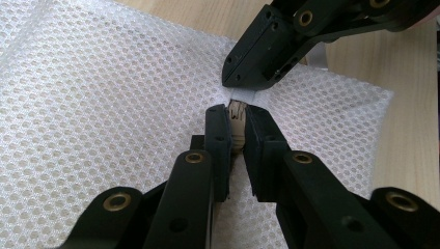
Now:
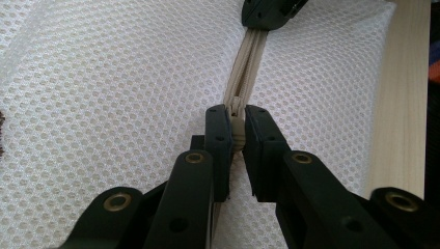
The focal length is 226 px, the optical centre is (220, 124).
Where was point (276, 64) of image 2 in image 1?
hidden
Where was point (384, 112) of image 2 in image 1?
hidden
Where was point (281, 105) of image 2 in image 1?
hidden
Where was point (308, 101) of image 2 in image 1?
hidden
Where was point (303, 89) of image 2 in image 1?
hidden
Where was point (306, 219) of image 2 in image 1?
on the gripper
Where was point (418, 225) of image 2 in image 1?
on the gripper
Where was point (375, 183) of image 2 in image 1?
out of view
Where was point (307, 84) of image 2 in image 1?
hidden
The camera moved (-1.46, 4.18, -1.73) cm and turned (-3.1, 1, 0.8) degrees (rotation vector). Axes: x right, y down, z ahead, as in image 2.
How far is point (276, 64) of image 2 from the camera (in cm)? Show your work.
In image 1: hidden, so can't triangulate
Depth ≈ 13.3 cm
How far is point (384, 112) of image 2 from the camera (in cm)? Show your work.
In image 1: hidden, so can't triangulate
Depth ≈ 13.9 cm
